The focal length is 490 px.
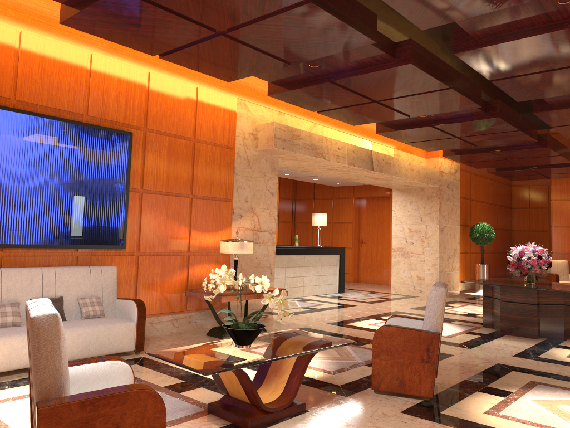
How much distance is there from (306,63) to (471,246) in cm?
1083

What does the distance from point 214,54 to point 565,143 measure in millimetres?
11740

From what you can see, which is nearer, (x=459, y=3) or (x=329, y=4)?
(x=459, y=3)

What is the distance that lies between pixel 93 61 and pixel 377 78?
3.41 m

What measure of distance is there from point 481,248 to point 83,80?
11.6m

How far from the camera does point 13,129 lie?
514 centimetres

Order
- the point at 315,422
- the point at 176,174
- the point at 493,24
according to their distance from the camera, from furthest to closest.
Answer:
the point at 176,174 → the point at 493,24 → the point at 315,422

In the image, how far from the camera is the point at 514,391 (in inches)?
179

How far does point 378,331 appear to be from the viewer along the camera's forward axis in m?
4.32

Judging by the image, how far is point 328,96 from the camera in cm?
675

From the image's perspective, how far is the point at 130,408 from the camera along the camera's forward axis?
2.29 meters

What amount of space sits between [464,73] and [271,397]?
21.3 feet

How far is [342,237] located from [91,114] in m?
11.0

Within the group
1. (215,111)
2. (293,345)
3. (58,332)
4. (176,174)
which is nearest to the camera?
(58,332)

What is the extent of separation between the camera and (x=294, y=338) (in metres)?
4.15

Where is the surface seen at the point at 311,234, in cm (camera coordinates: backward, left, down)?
(-1659, -89, 137)

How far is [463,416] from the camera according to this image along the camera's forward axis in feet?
12.5

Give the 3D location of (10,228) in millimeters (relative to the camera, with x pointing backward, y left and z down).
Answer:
(-5095, 2832, 350)

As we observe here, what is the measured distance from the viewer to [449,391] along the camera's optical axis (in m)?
4.46

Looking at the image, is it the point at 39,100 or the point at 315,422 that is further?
the point at 39,100

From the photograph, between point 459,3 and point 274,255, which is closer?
point 459,3

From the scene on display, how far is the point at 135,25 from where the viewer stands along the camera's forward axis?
4677mm

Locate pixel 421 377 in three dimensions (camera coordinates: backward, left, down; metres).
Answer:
(-4.17, -1.15, 1.54)
